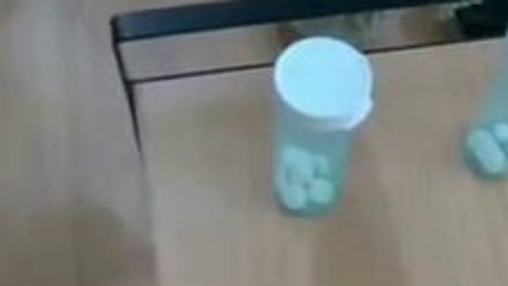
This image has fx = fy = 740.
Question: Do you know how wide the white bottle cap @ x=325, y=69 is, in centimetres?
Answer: 2.5 cm.

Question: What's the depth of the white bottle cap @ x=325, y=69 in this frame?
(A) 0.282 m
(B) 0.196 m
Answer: (B)

